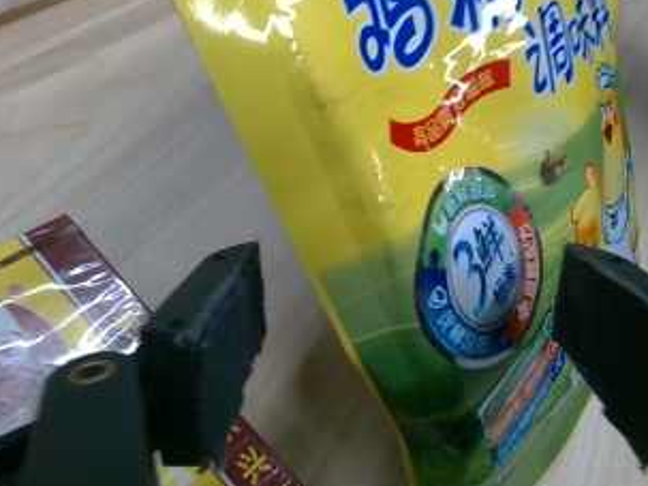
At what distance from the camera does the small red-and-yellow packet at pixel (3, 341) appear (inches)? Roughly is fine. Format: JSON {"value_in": 4}
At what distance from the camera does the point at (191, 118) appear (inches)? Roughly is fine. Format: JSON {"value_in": 7}
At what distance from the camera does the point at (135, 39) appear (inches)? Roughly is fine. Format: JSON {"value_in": 8}
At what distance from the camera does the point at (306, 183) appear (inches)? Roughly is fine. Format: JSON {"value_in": 3}
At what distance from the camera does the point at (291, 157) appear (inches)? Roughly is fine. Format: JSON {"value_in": 3}
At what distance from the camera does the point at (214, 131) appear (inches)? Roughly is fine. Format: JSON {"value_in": 7}
